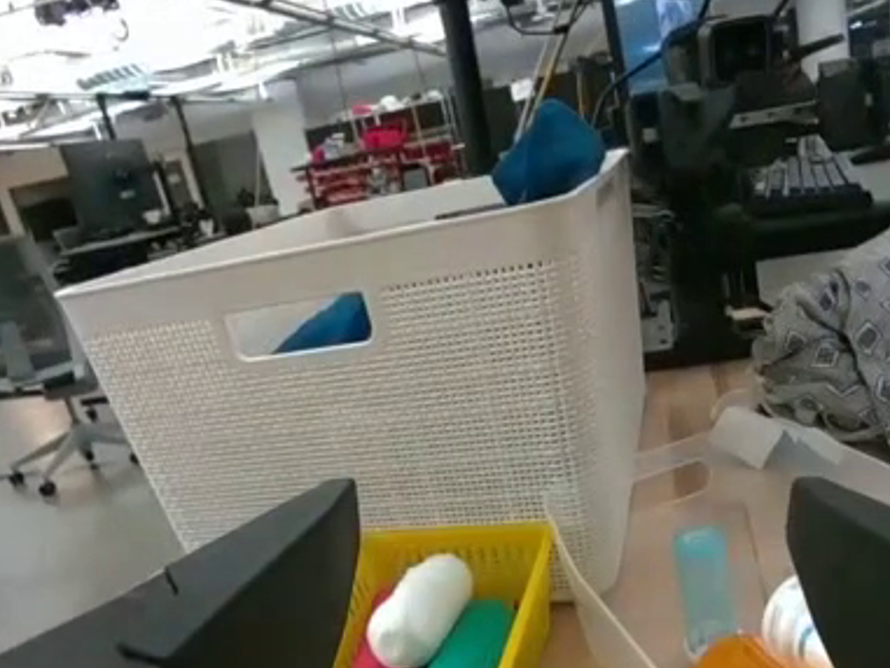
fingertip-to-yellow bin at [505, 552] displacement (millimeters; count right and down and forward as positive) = [-13, +169, +246]
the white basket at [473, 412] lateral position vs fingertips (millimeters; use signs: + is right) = -29
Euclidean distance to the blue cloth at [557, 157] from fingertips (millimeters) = 346
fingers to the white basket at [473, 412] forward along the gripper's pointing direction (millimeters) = 256
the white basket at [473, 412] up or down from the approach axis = down
